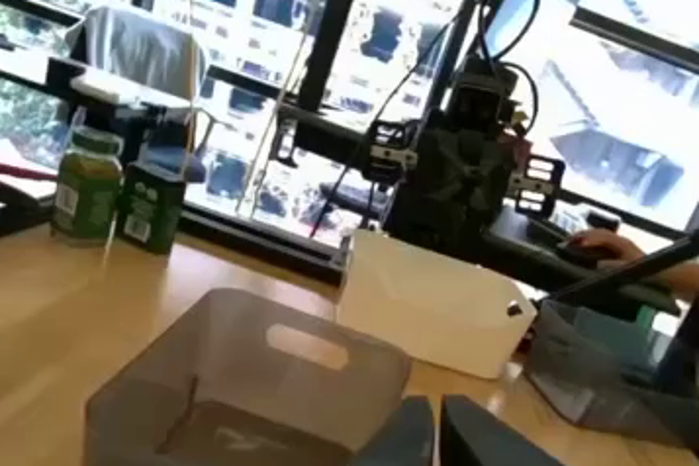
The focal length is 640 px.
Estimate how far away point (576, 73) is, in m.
3.168
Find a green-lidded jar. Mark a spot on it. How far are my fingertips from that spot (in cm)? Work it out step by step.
Where the fingertips would meet: at (434, 426), depth: about 11.0 cm
Green-lidded jar: at (89, 173), depth: about 59.4 cm
Ahead = object depth - fingertip depth = 59.4 - 11.0 = 48.4 cm
Right of the fingertips: about -28.0 cm
Down from the fingertips: about -15.3 cm
Distance = sqrt(ahead^2 + right^2 + down^2) = sqrt(48.4^2 + (-28.0)^2 + (-15.3)^2) = 58.0 cm
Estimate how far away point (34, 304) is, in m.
0.493
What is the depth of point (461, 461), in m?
0.089
